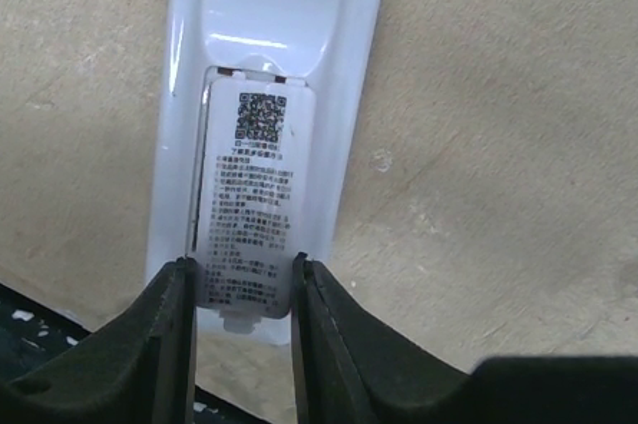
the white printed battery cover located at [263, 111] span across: 2.3 cm
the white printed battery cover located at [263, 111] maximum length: 5.7 cm
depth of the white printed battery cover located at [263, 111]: 13.9 cm
